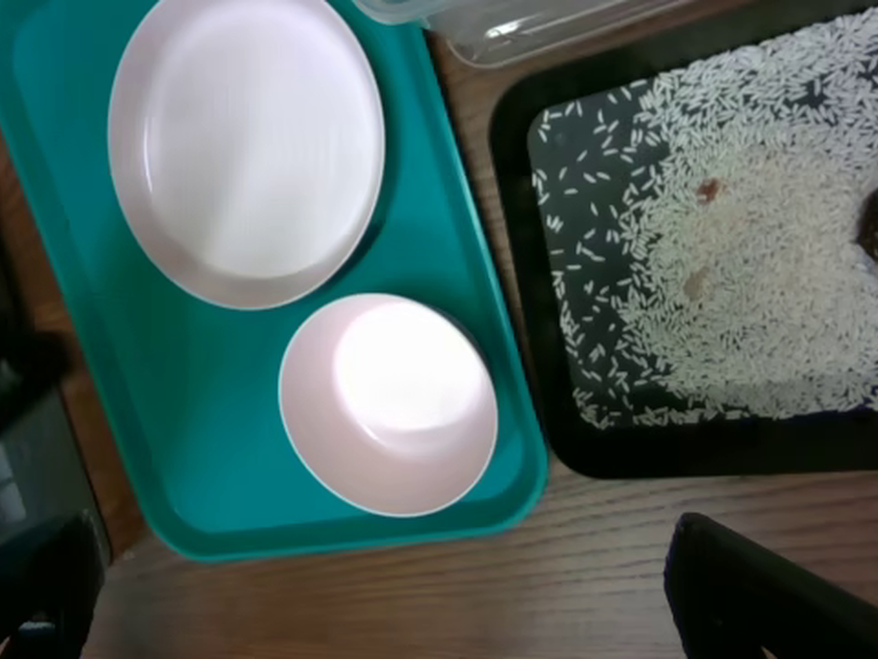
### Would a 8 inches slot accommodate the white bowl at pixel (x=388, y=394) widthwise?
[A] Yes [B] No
A

